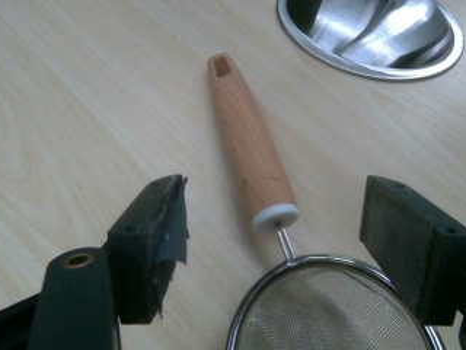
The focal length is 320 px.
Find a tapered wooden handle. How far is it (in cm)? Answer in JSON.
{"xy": [267, 193], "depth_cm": 13.2}
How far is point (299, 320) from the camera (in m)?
0.123
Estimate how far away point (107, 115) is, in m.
0.181
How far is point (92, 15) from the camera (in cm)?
22.9
